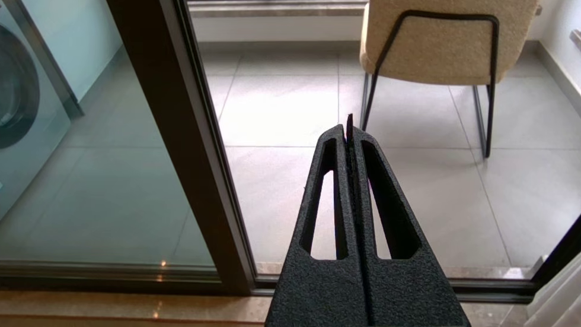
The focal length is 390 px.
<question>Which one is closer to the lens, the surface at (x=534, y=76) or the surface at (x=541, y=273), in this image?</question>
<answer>The surface at (x=541, y=273)</answer>
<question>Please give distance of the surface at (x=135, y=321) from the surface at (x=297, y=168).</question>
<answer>0.83 metres</answer>
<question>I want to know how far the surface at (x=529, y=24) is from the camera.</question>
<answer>1.20 metres</answer>
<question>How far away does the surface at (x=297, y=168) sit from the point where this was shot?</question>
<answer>1.68 metres</answer>
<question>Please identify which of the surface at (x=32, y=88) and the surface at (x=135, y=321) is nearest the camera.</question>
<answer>The surface at (x=32, y=88)</answer>
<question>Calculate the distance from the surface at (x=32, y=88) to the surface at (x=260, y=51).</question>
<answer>1.74 metres</answer>
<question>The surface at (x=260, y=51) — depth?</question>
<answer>2.35 metres</answer>
